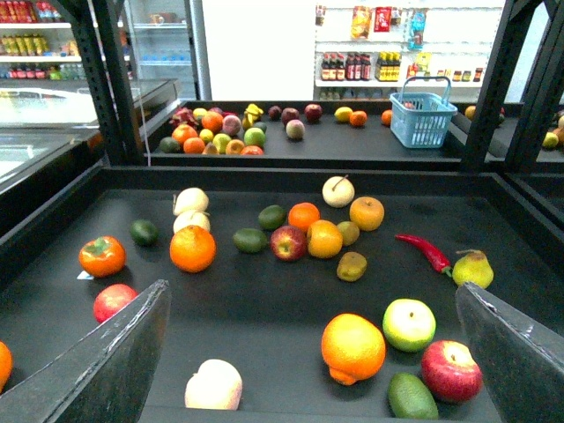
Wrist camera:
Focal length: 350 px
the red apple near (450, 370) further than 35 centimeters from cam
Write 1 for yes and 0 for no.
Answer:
1
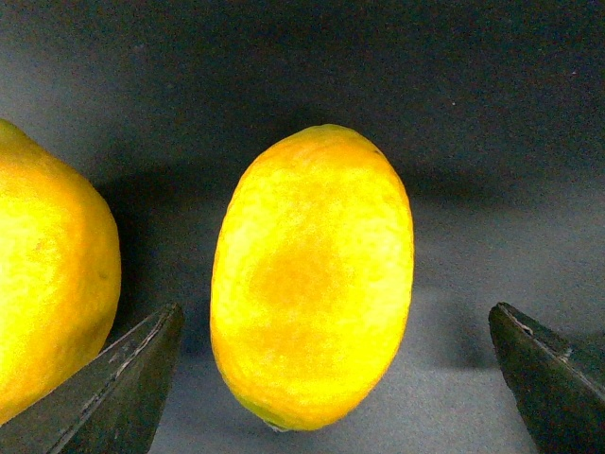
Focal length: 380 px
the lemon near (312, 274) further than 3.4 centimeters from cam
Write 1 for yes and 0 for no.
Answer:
1
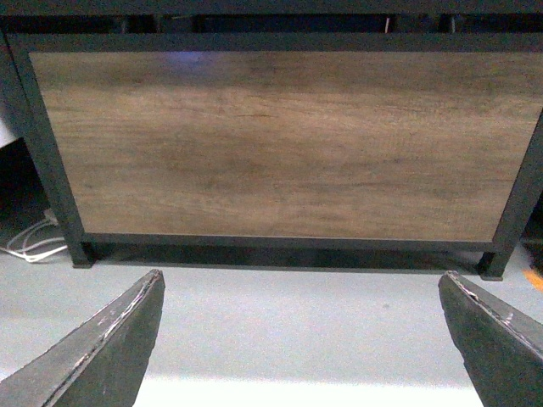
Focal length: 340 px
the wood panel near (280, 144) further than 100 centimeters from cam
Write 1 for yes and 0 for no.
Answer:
0
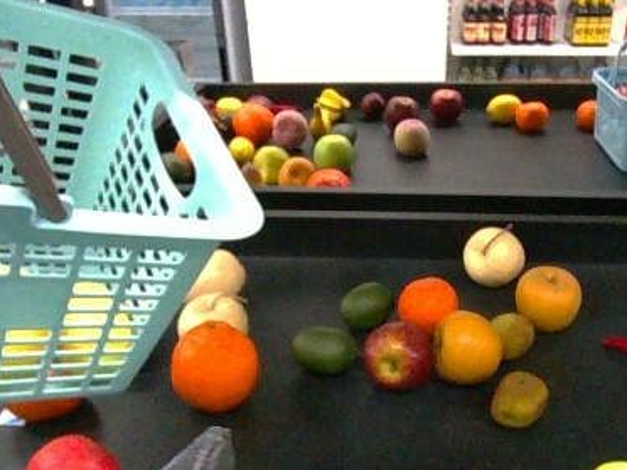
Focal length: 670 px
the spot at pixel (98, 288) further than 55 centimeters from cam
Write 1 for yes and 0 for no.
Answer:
0
